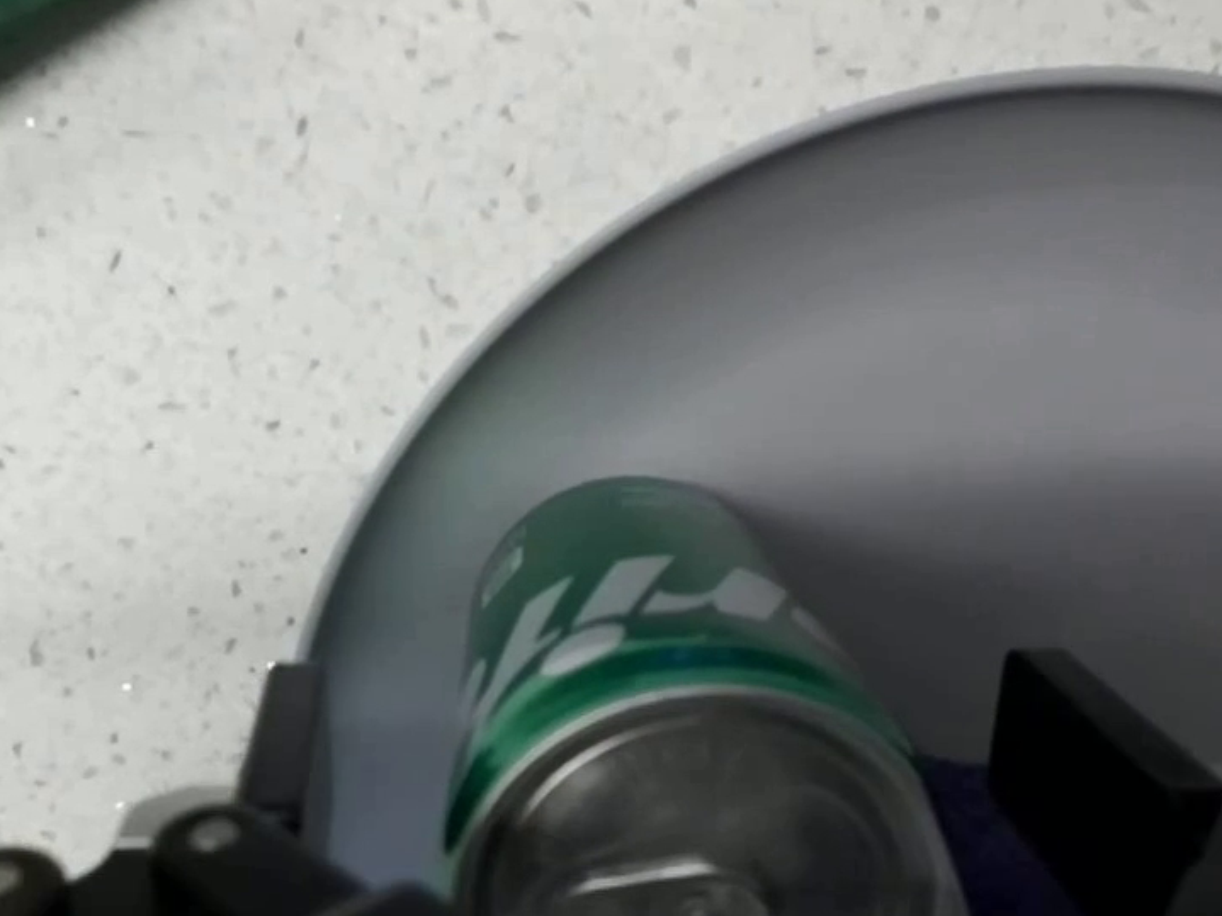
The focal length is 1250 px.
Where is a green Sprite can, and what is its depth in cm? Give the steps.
Pixel: (694, 831)
Edge pixels: (465, 744), (882, 711)
Size in pixels = √((882 − 465)² + (744 − 711)²) = 418 px
True size ≈ 4.7 cm
Depth = focal length × true size ÷ size in pixels = 1250 × 4.7 ÷ 418 = 14.1 cm
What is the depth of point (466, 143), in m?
0.214
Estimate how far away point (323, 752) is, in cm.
23.7
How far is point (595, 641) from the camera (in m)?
0.148
